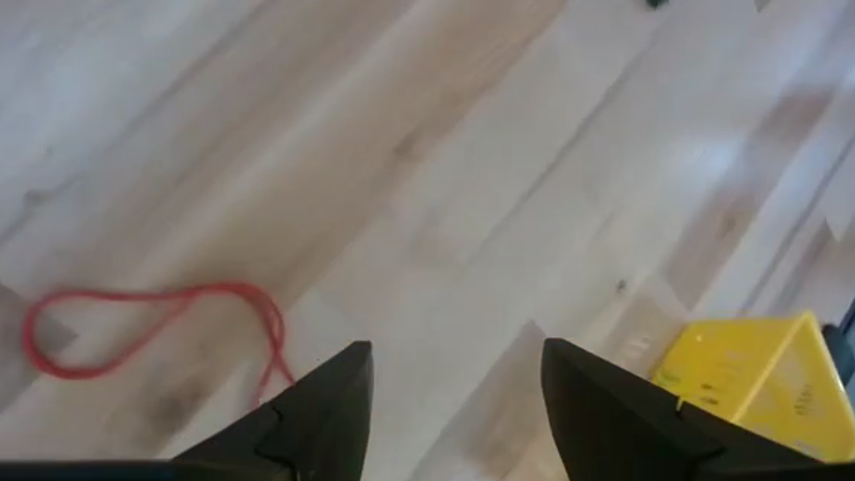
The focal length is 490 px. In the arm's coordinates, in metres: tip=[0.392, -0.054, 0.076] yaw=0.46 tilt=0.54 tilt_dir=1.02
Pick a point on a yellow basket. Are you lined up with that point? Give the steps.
Yellow basket: at (745, 367)
Going straight down, the gripper lands at: (344, 312)
Gap right in the picture ≈ 0.178 m
Gap up in the picture ≈ -0.032 m
Picture right, in the arm's axes = (cos(yaw), sin(yaw)) = (cos(0.46), sin(0.46)) = (0.896, 0.444)
Picture up, in the arm's axes = (-sin(yaw), cos(yaw)) = (-0.444, 0.896)
Move = gap right * picture right + gap up * picture up = 0.178 * (0.896, 0.444) + (-0.032) * (-0.444, 0.896) = (0.174, 0.050) m
New position = tip + move = (0.392, -0.054) + (0.174, 0.050) = (0.566, -0.004) m
Length of the move = sqrt(0.174^2 + 0.050^2) = 0.181 m
Lined up (within 0.02 m)? 0.181 >= 0.02, so no
